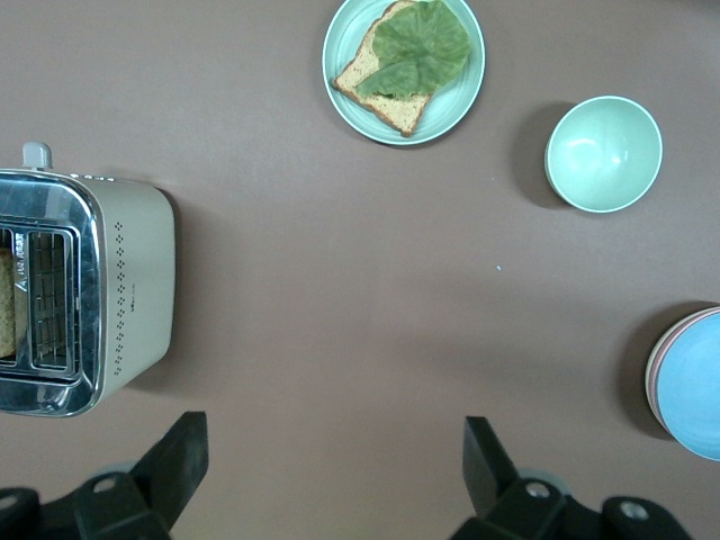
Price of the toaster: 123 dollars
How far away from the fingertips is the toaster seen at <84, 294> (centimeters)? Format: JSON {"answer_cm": 37.5}
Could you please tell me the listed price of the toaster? The toaster is listed at 123 dollars.
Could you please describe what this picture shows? Seen from above, a plain greyish-brown surface holds a toaster with bread in it, a plate with a slice of bread and a green leaf, an empty bowl and a stack of round dishes, with dark gripper fingers at the bottom edge.
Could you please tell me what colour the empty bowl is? The empty bowl is a pale mint green.
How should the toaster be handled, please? Please make sure it is unplugged and cool before moving it, and hold it by its outer sides rather than near the slots.
